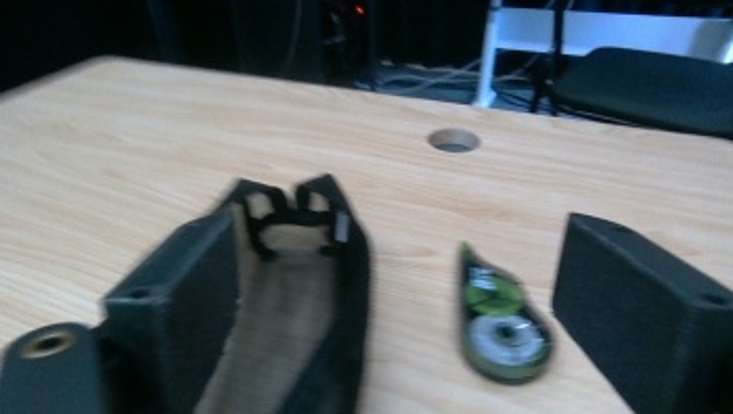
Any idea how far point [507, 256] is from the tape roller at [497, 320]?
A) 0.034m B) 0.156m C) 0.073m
C) 0.073m
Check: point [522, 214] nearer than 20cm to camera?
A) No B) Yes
A) No
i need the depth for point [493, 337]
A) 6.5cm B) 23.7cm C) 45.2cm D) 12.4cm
B) 23.7cm
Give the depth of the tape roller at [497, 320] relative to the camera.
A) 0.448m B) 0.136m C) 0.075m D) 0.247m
D) 0.247m
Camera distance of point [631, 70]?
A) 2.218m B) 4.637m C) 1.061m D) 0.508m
C) 1.061m
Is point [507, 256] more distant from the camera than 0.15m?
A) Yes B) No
A) Yes
